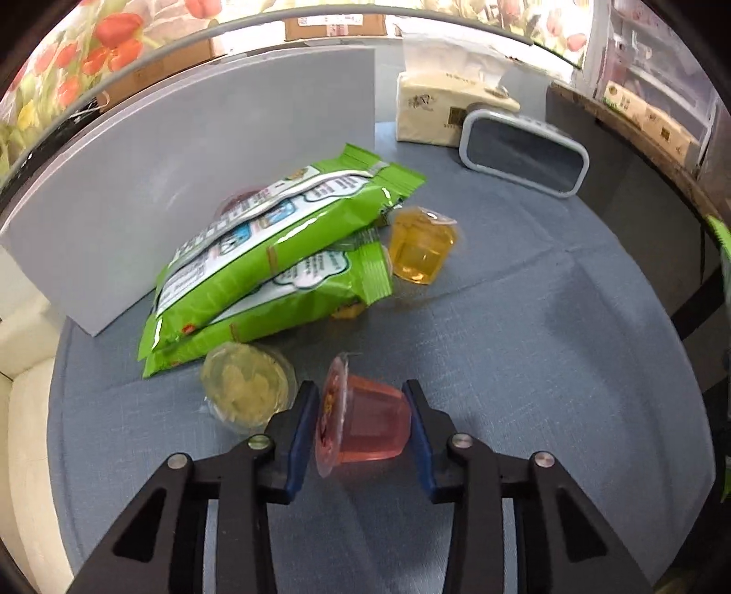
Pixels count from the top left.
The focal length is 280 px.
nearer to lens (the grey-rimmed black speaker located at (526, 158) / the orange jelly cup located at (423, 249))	The orange jelly cup.
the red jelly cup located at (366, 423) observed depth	9.3 centimetres.
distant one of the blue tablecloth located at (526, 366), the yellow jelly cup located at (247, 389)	The blue tablecloth.
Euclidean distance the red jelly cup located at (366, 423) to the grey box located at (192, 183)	16.6 centimetres.
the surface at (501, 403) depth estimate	12.5 centimetres.
